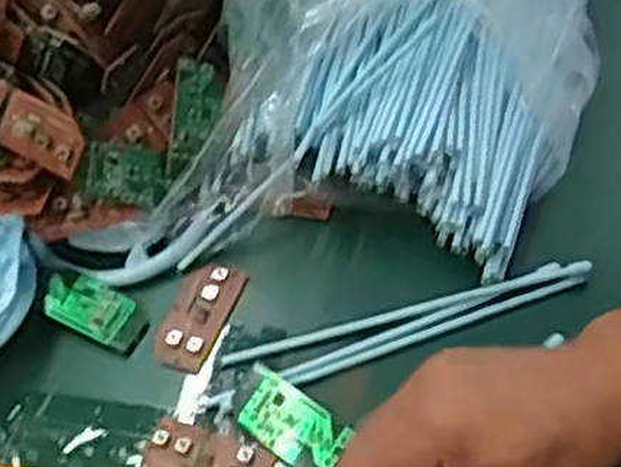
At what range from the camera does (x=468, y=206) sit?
0.48 m

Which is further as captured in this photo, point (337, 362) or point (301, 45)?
point (301, 45)

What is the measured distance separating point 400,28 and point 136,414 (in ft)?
0.85

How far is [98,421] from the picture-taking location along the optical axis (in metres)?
0.46

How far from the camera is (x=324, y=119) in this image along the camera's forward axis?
0.50 metres

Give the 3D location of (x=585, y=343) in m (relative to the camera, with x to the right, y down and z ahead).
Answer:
(0.111, 0.044, 0.370)

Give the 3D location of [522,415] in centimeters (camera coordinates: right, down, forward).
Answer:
(7.9, 6.8, 34.4)

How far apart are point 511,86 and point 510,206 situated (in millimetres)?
76

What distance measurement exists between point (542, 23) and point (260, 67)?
0.546 ft

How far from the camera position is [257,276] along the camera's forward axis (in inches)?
20.92

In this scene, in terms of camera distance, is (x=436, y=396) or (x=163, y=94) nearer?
(x=436, y=396)

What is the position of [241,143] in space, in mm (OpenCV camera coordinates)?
(-37, -49, 517)

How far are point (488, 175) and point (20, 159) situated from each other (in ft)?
0.78

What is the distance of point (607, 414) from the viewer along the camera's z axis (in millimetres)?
345

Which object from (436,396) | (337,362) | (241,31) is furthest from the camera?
(241,31)

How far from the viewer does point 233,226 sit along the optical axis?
1.636ft

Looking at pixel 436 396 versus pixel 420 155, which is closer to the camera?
pixel 436 396

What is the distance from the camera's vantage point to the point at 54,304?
19.22 inches

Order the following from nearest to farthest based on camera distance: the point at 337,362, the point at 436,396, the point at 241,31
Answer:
the point at 436,396
the point at 337,362
the point at 241,31

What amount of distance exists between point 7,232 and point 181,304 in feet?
0.31

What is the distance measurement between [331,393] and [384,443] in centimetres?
10.5

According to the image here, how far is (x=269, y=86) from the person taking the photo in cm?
50.5

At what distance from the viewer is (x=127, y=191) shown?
1.614ft
